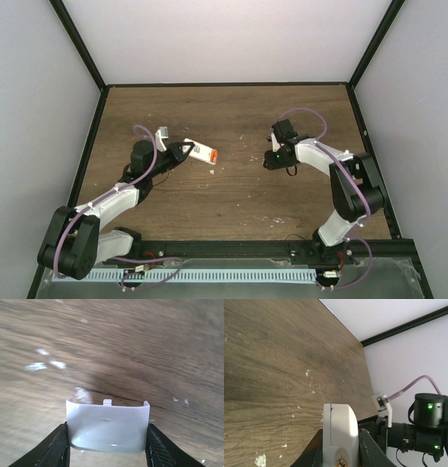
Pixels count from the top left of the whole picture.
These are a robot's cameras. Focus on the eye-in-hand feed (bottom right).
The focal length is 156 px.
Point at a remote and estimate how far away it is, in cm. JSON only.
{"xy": [341, 431], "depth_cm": 7.3}
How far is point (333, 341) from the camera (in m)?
0.535
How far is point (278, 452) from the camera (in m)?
0.234
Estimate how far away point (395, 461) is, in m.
0.705
